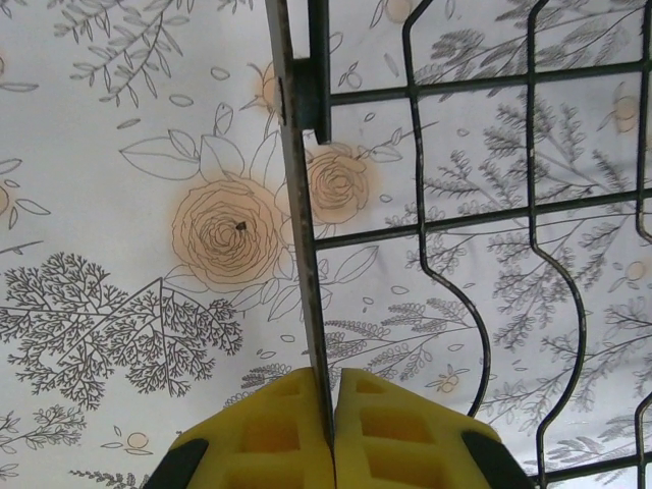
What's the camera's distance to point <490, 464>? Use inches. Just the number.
2.2
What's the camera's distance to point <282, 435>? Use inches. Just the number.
2.8
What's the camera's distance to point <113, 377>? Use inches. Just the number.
5.9
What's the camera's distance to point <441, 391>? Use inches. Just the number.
6.7
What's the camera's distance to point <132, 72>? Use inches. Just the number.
5.0
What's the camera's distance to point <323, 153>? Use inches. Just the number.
5.6
